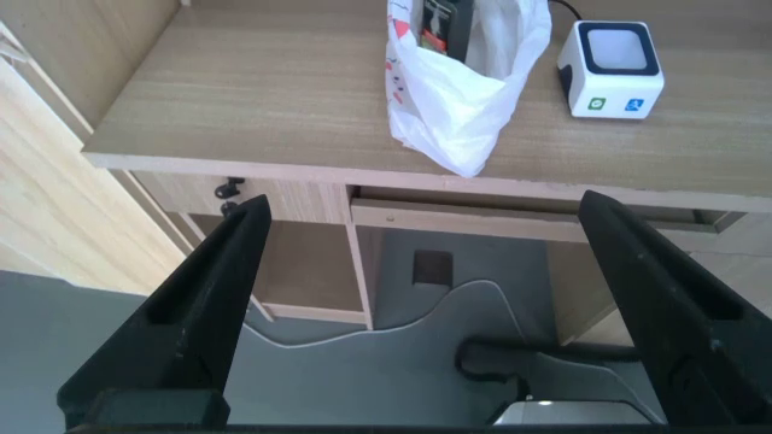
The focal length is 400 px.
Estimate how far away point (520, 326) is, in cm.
105.0
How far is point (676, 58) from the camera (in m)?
0.56
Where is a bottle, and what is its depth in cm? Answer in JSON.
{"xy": [446, 30], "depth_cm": 48.6}
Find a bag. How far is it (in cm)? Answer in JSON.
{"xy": [451, 97], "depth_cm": 36.9}
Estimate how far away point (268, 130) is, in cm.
48.4
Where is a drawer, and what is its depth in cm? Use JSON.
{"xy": [311, 203], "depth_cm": 54.1}
